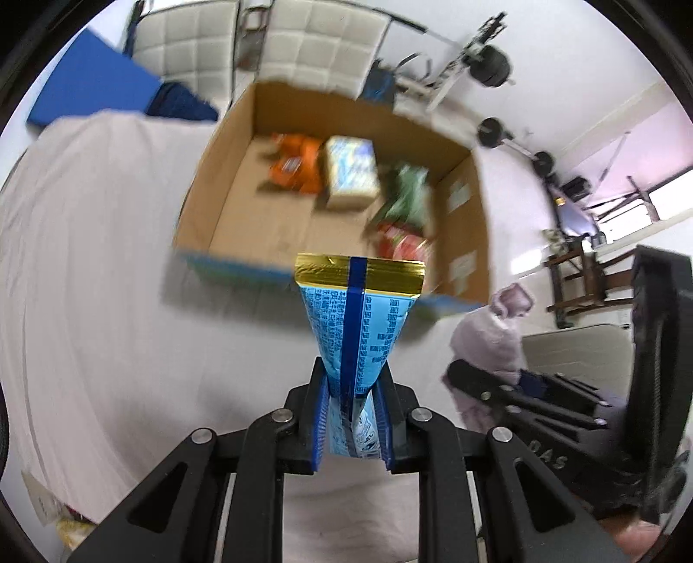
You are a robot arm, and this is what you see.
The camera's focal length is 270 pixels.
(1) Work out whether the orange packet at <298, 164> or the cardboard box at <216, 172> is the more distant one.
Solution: the orange packet
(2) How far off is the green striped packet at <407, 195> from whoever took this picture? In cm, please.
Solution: 34.1 cm
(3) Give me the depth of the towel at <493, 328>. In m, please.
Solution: 0.139 m
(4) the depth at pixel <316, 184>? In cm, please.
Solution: 33.5 cm
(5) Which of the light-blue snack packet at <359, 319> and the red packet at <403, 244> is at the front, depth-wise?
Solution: the light-blue snack packet
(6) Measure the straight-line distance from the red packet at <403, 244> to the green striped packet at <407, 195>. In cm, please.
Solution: 6.9 cm
